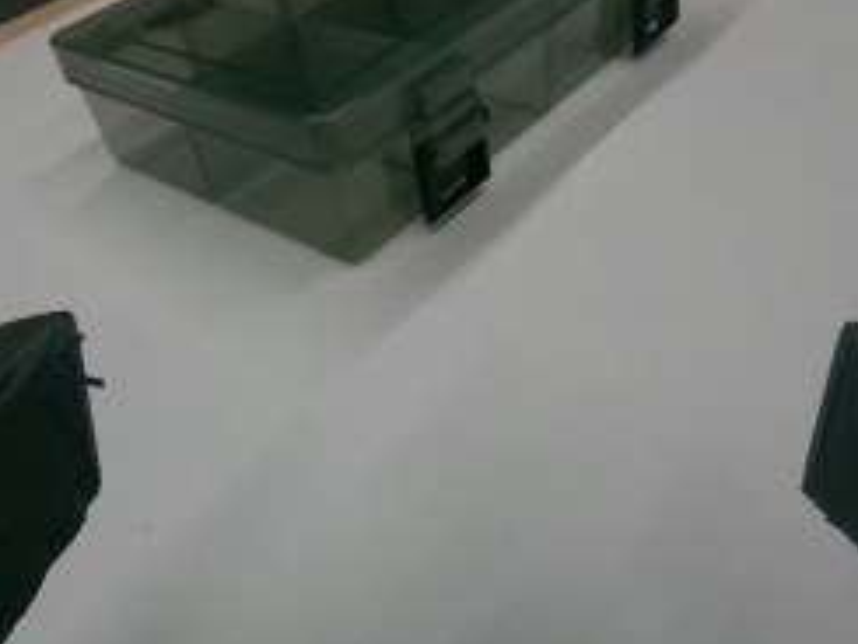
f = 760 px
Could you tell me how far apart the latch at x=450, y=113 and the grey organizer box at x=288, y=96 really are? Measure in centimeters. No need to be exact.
Close to 4cm.

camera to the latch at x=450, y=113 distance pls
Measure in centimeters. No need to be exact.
Roughly 20cm.

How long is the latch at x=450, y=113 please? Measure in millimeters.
It's 39mm long.

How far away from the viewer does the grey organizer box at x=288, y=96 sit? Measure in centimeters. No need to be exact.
20cm from the camera.

